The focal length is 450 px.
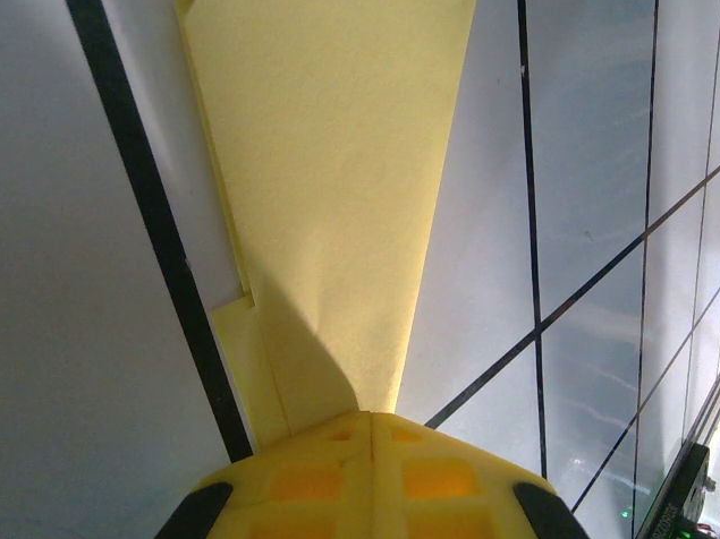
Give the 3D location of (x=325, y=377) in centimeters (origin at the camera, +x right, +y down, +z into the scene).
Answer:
(-0.7, 2.1, 8.6)

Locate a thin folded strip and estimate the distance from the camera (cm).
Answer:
[250,349], 7.5 cm

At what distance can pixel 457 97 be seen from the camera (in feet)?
0.329

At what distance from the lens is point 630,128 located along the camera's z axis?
172mm

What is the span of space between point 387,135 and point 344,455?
59 mm

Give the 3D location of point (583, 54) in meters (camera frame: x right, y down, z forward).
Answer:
(0.069, -0.066, 0.137)

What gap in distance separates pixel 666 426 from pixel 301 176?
0.318 metres

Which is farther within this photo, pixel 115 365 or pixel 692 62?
pixel 692 62

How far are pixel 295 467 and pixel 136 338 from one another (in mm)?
32

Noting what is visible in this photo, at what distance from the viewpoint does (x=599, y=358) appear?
0.185 m

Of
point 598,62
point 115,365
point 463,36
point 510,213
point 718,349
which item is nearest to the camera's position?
point 115,365

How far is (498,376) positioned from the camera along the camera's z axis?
0.131 meters

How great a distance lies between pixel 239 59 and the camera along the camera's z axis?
0.066 metres

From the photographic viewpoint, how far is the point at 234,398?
0.074m

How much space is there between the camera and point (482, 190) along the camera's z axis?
0.112m

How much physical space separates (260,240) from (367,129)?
0.099 feet

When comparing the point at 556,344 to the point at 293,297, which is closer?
the point at 293,297

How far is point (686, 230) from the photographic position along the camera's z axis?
9.79 inches
